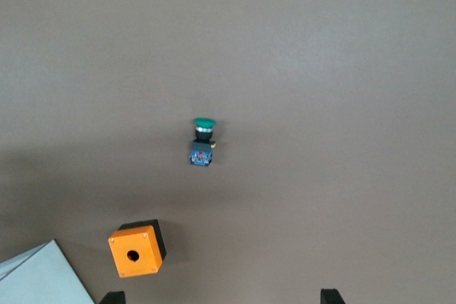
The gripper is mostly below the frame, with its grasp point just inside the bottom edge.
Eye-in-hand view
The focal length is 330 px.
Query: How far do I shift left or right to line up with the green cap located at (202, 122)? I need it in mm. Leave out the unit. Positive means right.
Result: -56
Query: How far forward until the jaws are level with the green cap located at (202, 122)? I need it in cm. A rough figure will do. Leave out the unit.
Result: 40
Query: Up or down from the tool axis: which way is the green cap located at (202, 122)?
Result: up
